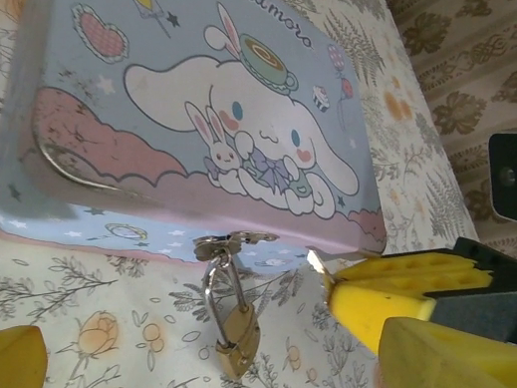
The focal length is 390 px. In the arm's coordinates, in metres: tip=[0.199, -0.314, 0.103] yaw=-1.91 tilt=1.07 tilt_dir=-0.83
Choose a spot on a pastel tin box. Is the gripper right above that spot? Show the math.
Pastel tin box: at (179, 109)
Where the gripper would land: (69, 357)
Gap right in the image: about -0.004 m
Gap up in the image: about 0.074 m
Image right, in the arm's axes = (cos(yaw), sin(yaw)) = (cos(-1.91), sin(-1.91)) = (-0.333, -0.943)
Image up, in the arm's axes = (-sin(yaw), cos(yaw)) = (0.943, -0.333)
Move = gap right * image right + gap up * image up = -0.004 * (-0.333, -0.943) + 0.074 * (0.943, -0.333) = (0.071, -0.021) m
Goal = tip + move = (0.199, -0.314) + (0.071, -0.021) = (0.270, -0.335) m
Distance to move = sqrt(0.071^2 + (-0.021)^2) = 0.074 m
Lined up (within 0.02 m)? 0.074 >= 0.02, so no
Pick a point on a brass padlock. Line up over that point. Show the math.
Brass padlock: at (239, 333)
Where the gripper would land: (69, 357)
Gap right in the image: about 0.078 m
Gap up in the image: about 0.011 m
Image right, in the arm's axes = (cos(yaw), sin(yaw)) = (cos(-1.91), sin(-1.91)) = (-0.333, -0.943)
Image up, in the arm's axes = (-sin(yaw), cos(yaw)) = (0.943, -0.333)
Move = gap right * image right + gap up * image up = 0.078 * (-0.333, -0.943) + 0.011 * (0.943, -0.333) = (-0.016, -0.077) m
Goal = tip + move = (0.199, -0.314) + (-0.016, -0.077) = (0.183, -0.391) m
Distance to move = sqrt((-0.016)^2 + (-0.077)^2) = 0.079 m
Lined up before moving (within 0.02 m)? 0.079 >= 0.02, so no
